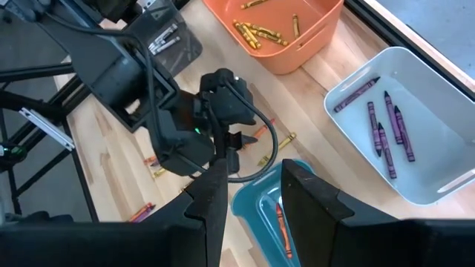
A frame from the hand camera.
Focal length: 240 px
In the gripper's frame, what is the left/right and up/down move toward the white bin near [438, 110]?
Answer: right: 11.5 inches, down: 1.6 inches
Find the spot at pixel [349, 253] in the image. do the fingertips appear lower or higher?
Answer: higher
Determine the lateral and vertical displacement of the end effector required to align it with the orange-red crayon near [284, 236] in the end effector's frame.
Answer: right: 2.9 inches, down: 10.2 inches
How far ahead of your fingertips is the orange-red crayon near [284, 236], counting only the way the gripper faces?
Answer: roughly 9.0 inches
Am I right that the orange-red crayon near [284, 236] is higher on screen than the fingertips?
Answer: no
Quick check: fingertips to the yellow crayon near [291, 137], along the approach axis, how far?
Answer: roughly 12.6 inches
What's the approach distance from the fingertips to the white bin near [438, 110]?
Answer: roughly 9.9 inches
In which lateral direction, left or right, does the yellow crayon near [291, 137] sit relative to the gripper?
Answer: right
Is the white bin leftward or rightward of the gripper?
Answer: right
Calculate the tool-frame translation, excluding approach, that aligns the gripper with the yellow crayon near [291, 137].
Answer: right: 3.6 inches, down: 4.4 inches
